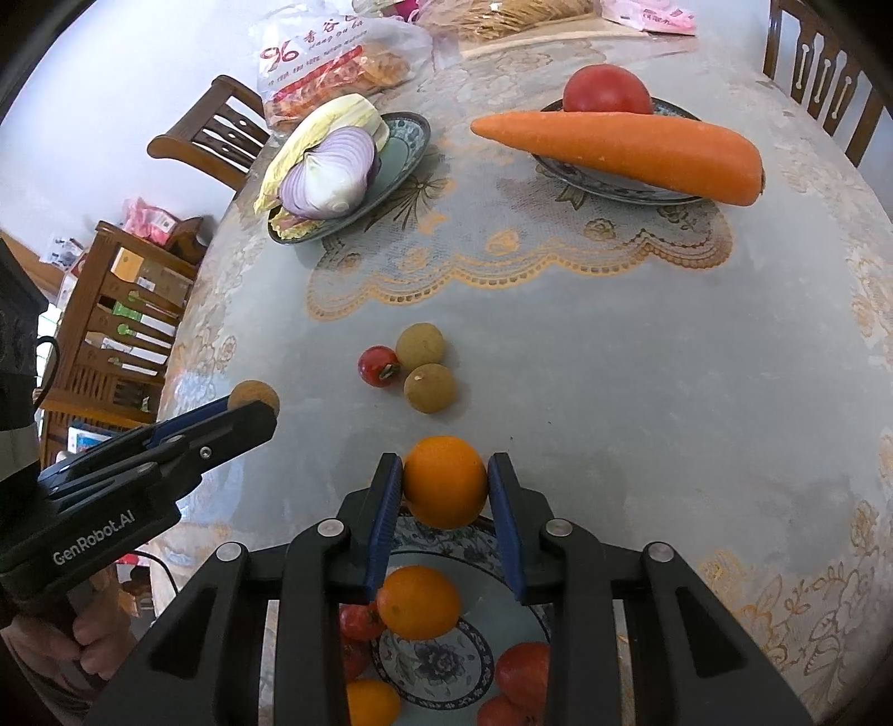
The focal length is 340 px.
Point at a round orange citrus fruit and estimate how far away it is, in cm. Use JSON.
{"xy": [445, 482], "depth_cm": 11.0}
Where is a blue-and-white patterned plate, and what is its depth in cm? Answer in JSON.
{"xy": [441, 548], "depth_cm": 14.4}
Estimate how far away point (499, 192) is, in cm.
21.0
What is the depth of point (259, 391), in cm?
14.2
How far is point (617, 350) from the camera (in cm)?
15.2
